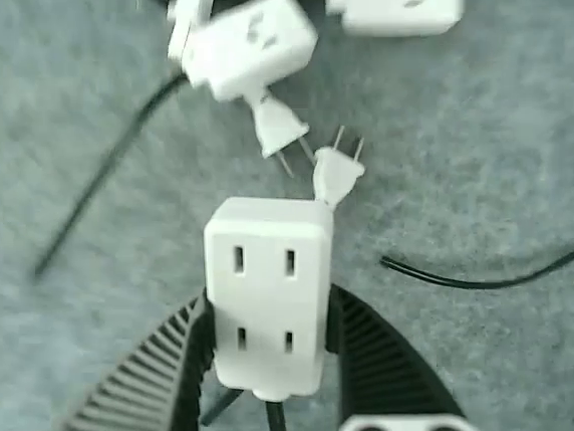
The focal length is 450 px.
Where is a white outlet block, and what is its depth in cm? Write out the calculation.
Location: (268, 246)
Opposite edges: (207, 297), (328, 301)
Size in the image = sqrt((328 - 207)^2 + (301 - 297)^2) = 121 px
True size ≈ 3.0 cm
Depth = focal length * true size / size in the image = 450 * 3.0 / 121 = 11.2 cm
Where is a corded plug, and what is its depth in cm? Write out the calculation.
Location: (339, 169)
Opposite edges: (316, 152), (355, 180)
Size in the image = sqrt((355 - 316)^2 + (180 - 152)^2) = 48 px
True size ≈ 2.3 cm
Depth = focal length * true size / size in the image = 450 * 2.3 / 48 = 21.6 cm
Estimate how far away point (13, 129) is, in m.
0.214
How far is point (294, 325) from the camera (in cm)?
11.2
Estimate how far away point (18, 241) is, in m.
0.220
